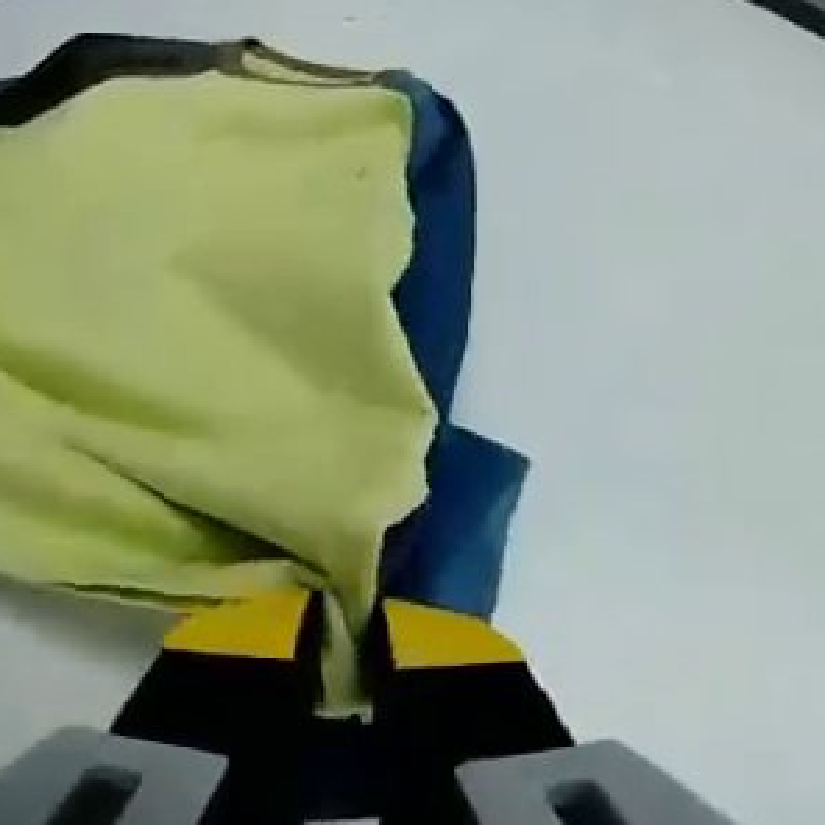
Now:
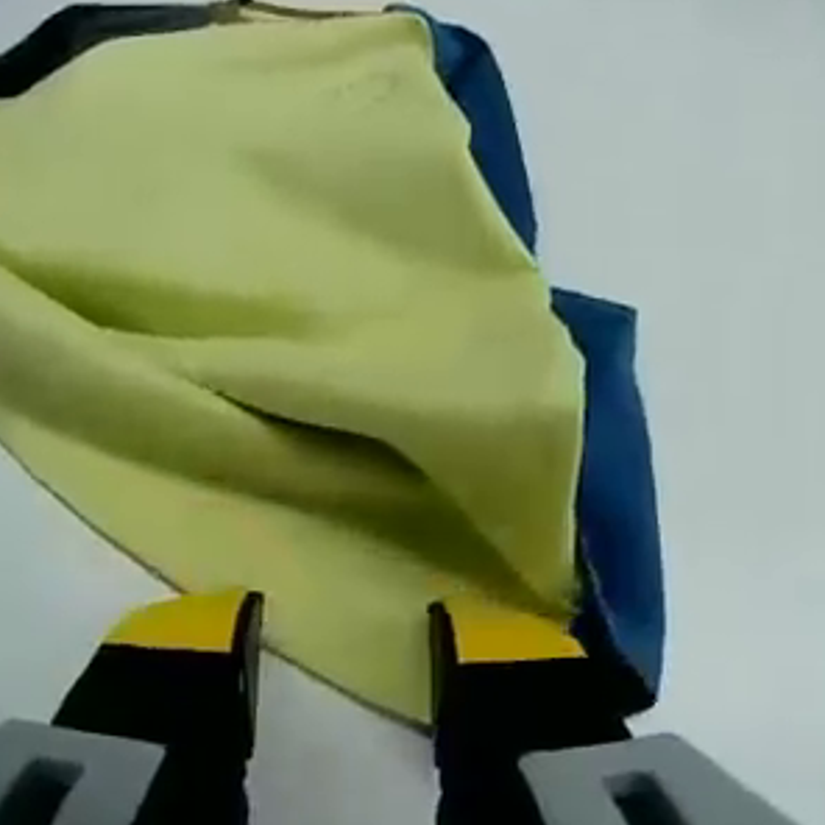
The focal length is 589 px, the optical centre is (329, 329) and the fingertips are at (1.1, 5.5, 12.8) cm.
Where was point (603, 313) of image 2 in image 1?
[497, 461]
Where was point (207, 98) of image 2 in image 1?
[191, 168]
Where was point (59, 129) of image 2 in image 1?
[49, 182]
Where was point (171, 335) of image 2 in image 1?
[101, 416]
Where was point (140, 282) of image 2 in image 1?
[76, 365]
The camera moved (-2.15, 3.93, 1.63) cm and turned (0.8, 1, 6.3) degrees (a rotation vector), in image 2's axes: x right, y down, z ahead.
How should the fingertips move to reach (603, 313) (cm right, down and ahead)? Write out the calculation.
Match in image 1: (497, 461)
Lens distortion: noticeable, but triangulation still works here
Without the rotation = (497, 461) rotated by (-0.8, -1, -6.3) degrees = (500, 450)
Parallax in y = 450 - 313 = 137 px
Pixels from centre = 450 - 329 = 121 px
Depth = (focal length * move down - pixels from centre * move ahead) / parallax = (589 * 3.93 - 121 * 1.63) / 137 = (2314.77 - 197.23) / 137 = 2117.54 / 137 = 15.5 cm
Right of the camera ≈ 7.8 cm
Down from the camera ≈ -0.4 cm
Offset = (right, down, depth) - fingertips = (7.8, -0.4, 15.5) - (1.1, 5.5, 12.8) = (6.7, -5.9, 2.7) cm
Between the fingers? no
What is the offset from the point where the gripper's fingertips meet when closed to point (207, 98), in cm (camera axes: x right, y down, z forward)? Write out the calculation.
Match in image 1: (191, 168)
Lens distortion: too large to triangulate
Depth ≈ 25.8 cm
Right of the camera ≈ -5.7 cm
Down from the camera ≈ -10.8 cm
Offset = (right, down, depth) - fingertips = (-5.7, -10.8, 25.8) - (1.1, 5.5, 12.8) = (-6.8, -16.3, 13.0) cm
Between the fingers? no
